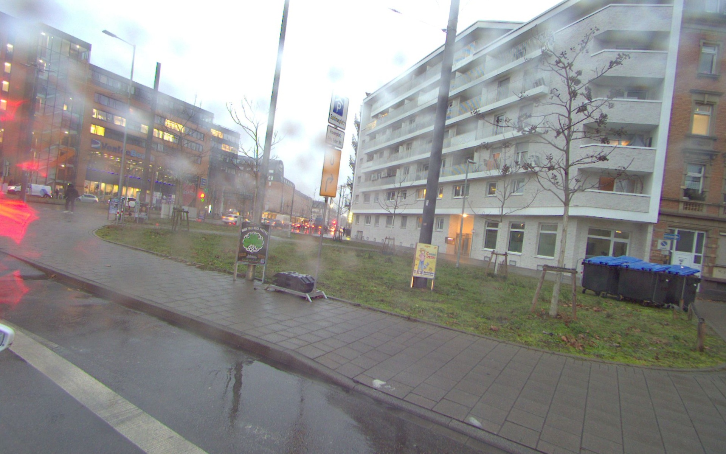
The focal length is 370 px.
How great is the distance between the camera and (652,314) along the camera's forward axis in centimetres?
1081

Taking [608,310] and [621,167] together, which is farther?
[608,310]

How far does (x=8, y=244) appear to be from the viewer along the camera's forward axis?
9375 mm

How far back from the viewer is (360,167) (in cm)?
5801

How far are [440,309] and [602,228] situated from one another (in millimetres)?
21928

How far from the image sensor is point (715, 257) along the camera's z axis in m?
22.7

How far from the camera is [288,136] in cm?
682

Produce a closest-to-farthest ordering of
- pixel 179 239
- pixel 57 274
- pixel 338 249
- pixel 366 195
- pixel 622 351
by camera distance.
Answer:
pixel 622 351
pixel 57 274
pixel 179 239
pixel 338 249
pixel 366 195

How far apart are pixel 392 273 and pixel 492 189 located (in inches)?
920

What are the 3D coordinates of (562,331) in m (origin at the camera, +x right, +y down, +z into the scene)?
(3.63, 1.67, 6.84)

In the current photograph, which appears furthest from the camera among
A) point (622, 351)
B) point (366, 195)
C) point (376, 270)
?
point (366, 195)

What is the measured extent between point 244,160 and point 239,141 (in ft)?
1.91

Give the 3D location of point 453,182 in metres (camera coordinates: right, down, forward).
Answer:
(8.56, -5.06, 35.96)

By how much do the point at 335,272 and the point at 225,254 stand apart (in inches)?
141

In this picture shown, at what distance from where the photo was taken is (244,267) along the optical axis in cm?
984

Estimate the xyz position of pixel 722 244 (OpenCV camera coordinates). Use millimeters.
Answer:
(21893, 454, 22844)

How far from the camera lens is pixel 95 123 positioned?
255ft

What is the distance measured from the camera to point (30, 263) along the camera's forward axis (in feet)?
25.6

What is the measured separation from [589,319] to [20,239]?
572 inches

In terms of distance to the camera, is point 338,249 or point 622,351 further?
point 338,249

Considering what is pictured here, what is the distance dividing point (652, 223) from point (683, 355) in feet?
67.8

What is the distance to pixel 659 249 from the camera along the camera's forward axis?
2158 centimetres

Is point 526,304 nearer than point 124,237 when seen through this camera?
Yes
